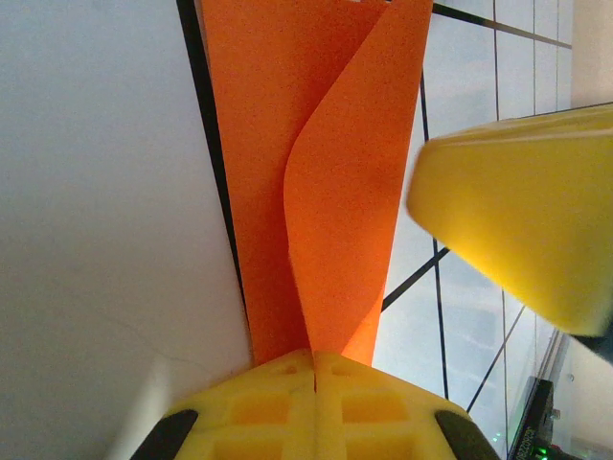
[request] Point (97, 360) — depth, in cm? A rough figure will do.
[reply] I'd estimate 6 centimetres.
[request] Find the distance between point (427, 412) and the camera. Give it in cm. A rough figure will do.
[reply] Close to 6 centimetres.
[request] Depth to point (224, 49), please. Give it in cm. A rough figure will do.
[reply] Depth: 8 centimetres.
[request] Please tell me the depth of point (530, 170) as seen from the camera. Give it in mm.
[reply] About 60 millimetres.
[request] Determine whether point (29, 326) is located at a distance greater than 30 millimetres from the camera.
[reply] yes
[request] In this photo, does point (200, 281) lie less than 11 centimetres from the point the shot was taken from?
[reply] yes
